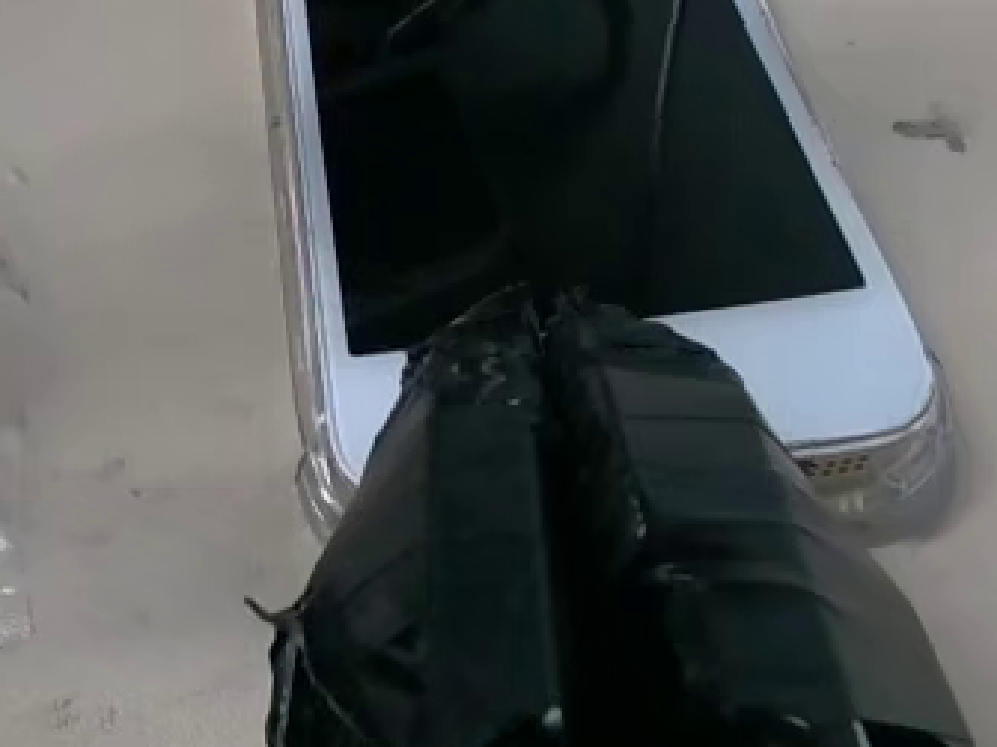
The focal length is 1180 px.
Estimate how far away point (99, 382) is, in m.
0.12
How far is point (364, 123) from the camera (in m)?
0.14
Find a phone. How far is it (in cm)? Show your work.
Location: (489, 174)
Opposite edges: (275, 177), (821, 130)
Span in pixels = sqrt((821 - 275)^2 + (177 - 130)^2) = 548 px
Actual span: about 6.3 cm
Depth = focal length * actual span / span in pixels = 1180 * 6.3 / 548 = 13.6 cm
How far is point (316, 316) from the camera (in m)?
0.12
